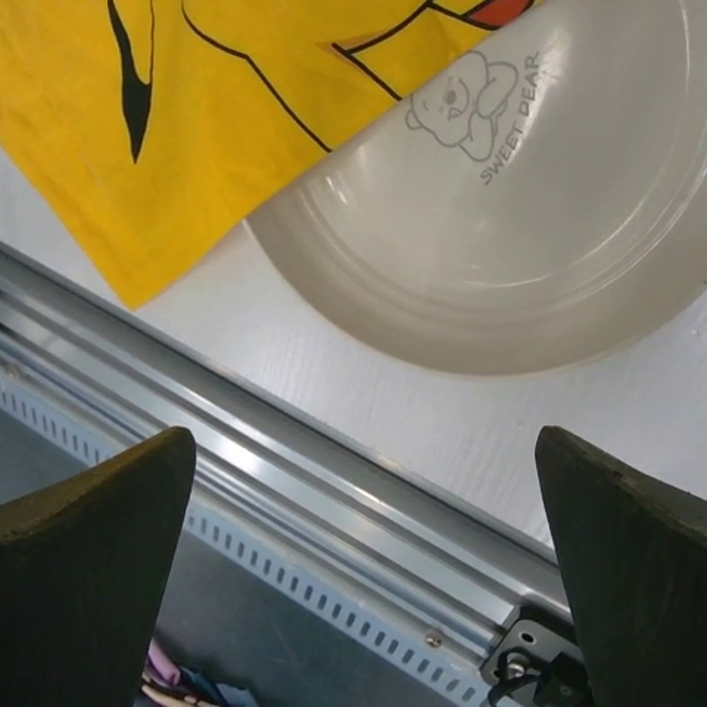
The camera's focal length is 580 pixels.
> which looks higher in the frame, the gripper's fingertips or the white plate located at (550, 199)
the white plate located at (550, 199)
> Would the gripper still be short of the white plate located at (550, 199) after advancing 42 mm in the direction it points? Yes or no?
yes
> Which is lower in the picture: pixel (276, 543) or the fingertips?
pixel (276, 543)
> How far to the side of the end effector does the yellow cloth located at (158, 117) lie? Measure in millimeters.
97 mm left
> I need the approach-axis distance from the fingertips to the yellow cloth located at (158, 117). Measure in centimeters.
17.5 cm
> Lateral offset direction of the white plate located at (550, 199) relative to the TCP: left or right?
right
